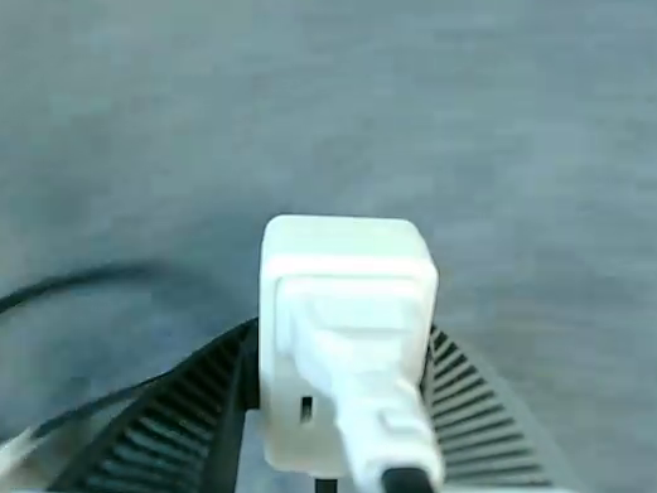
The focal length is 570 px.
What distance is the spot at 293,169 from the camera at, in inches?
Its depth is about 7.0 inches.
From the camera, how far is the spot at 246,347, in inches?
About 4.7 inches from the camera.
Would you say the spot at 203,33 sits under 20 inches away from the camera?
yes
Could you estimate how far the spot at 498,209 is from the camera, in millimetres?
Estimated at 159 millimetres.
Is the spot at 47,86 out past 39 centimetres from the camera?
no
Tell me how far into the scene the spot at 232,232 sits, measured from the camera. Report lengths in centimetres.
18.9 centimetres.
